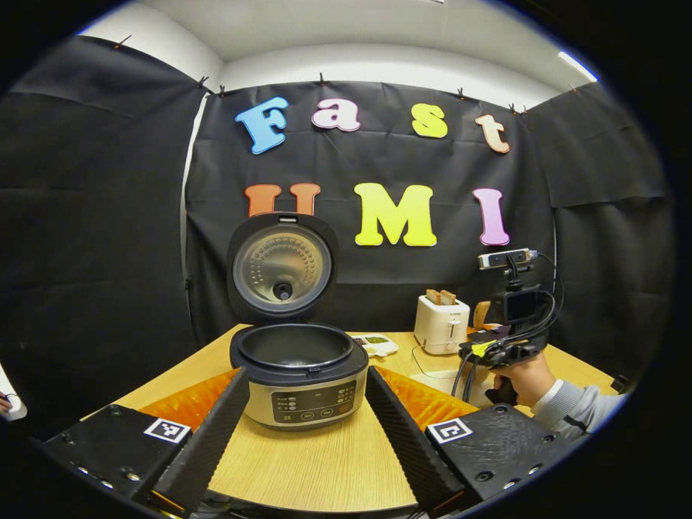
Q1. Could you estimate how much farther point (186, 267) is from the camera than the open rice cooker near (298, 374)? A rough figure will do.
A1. 58 cm

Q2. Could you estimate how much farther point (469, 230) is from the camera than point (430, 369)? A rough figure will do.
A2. 42 cm

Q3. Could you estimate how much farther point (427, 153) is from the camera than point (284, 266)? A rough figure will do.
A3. 46 cm

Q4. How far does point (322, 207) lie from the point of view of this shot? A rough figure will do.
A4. 92 cm

